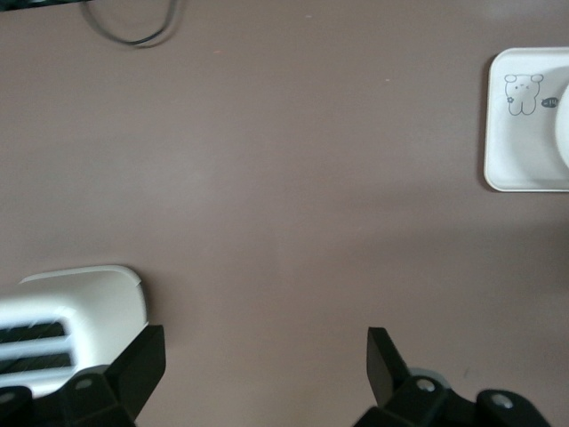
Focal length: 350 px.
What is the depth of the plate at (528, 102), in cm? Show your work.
Physical span: about 22.2 cm
Opposite edges: (526, 48), (526, 190)
Span in the image = 190 - 48 = 142 px
Depth = focal length * physical span / span in the image = 350 * 22.2 / 142 = 54.7 cm
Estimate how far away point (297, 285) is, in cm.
58.0
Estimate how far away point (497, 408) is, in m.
0.093
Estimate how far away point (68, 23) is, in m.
0.547
